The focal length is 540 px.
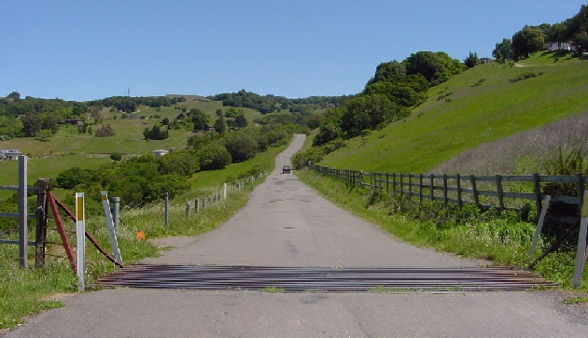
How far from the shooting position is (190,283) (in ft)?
27.1

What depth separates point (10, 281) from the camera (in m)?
7.51

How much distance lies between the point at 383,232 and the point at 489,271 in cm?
752

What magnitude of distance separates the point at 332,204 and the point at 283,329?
23776 mm

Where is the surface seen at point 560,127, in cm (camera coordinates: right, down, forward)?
(1524, -237, 3108)

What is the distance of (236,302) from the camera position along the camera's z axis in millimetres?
6965

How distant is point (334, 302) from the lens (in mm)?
6934

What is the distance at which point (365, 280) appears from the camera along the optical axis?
8.45 m

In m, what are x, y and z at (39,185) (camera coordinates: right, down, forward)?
(-4.17, 0.27, 8.91)

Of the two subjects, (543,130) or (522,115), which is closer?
(543,130)

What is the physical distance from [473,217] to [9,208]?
26338mm

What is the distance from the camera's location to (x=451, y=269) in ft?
31.1

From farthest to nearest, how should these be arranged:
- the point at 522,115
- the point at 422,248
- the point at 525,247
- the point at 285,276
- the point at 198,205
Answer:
the point at 522,115
the point at 198,205
the point at 422,248
the point at 525,247
the point at 285,276

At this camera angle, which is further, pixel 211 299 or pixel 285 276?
pixel 285 276

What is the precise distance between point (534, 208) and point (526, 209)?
0.22m

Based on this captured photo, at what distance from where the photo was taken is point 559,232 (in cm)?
1066

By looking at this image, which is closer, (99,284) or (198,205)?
(99,284)

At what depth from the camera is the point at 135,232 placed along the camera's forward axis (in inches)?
531

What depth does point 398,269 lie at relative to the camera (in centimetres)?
950

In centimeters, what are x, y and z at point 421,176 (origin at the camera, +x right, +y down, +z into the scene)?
(475, 30, 2027)

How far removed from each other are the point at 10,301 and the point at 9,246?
14.6 ft

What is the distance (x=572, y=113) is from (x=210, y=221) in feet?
92.6

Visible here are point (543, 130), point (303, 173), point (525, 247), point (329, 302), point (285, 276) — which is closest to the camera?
point (329, 302)
